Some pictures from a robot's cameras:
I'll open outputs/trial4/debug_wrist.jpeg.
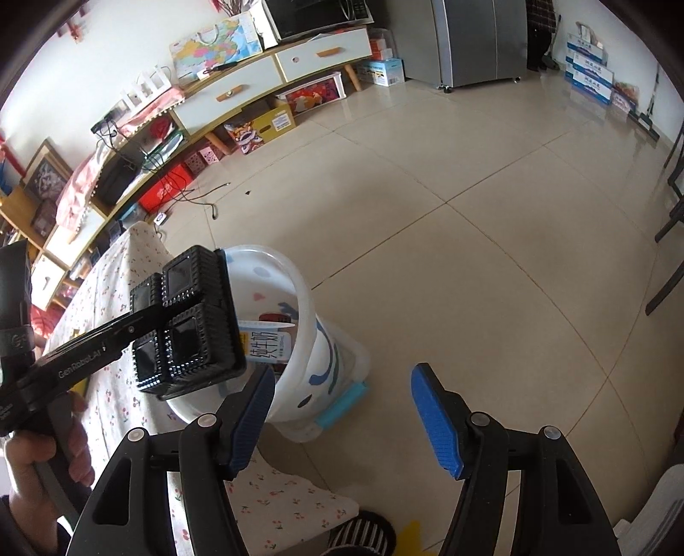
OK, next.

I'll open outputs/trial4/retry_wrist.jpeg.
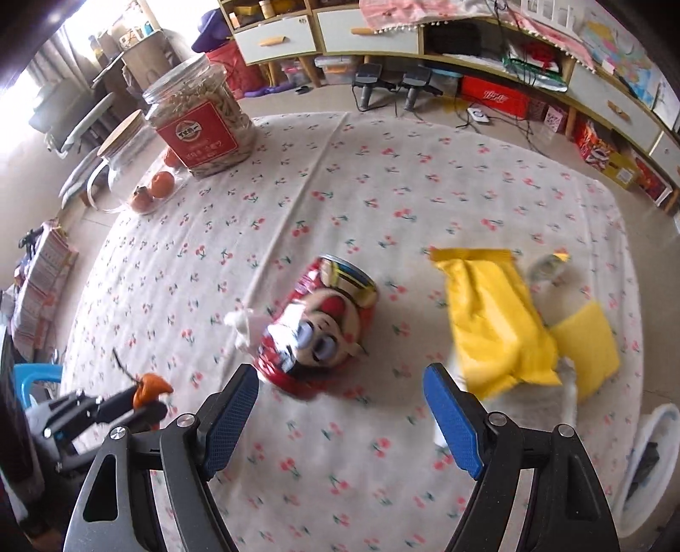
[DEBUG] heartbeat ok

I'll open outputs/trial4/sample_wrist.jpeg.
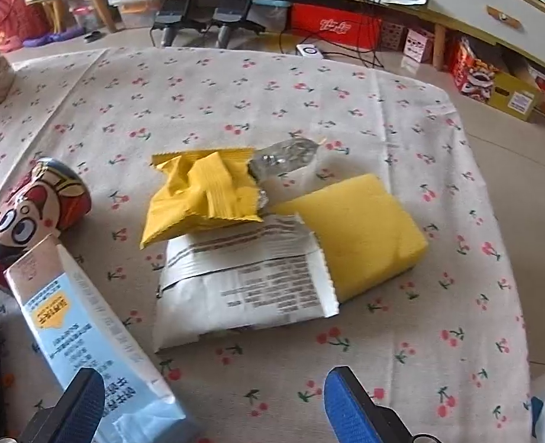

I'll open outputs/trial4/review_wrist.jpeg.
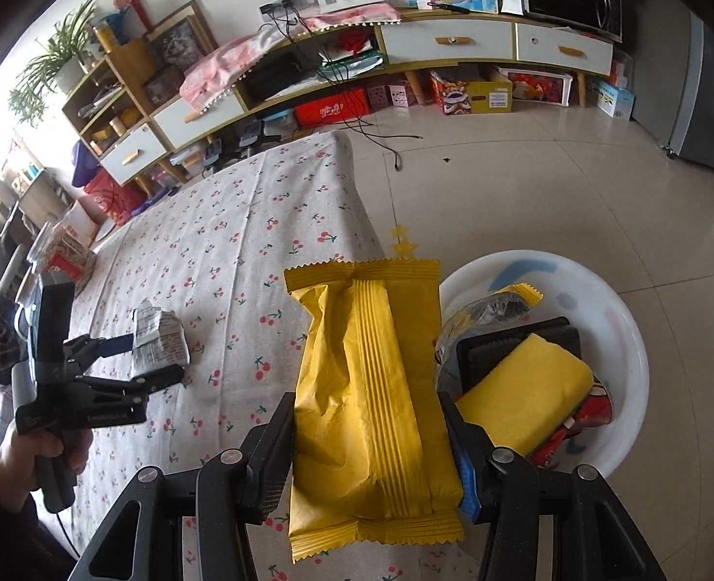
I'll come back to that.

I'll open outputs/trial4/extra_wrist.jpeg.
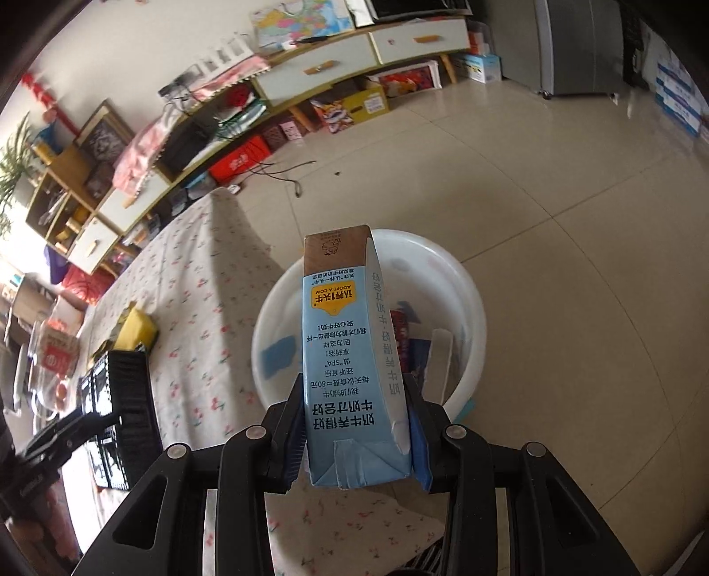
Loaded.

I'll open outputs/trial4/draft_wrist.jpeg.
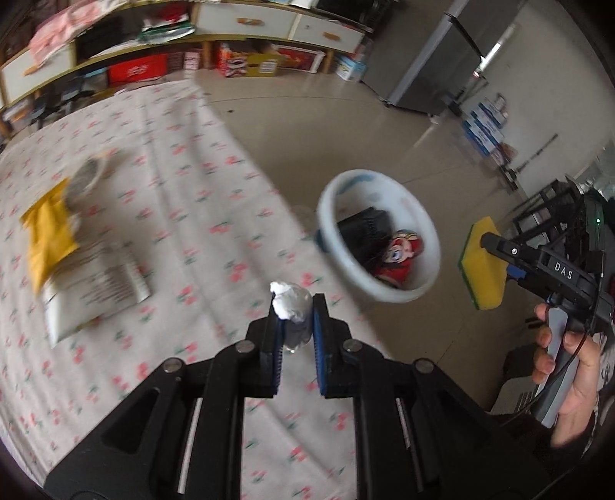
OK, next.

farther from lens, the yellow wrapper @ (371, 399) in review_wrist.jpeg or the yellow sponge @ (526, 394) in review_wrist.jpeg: yellow sponge
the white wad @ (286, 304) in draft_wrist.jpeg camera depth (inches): 4.1
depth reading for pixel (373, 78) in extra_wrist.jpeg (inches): 34.5
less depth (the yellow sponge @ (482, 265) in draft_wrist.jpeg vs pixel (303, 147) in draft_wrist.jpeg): yellow sponge @ (482, 265) in draft_wrist.jpeg
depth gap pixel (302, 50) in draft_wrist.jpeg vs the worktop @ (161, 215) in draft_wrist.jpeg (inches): 32.7
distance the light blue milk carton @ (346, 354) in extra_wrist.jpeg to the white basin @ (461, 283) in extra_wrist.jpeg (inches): 5.0
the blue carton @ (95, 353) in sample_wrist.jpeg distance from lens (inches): 5.1
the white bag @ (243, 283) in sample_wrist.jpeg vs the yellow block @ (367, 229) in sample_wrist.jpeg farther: yellow block
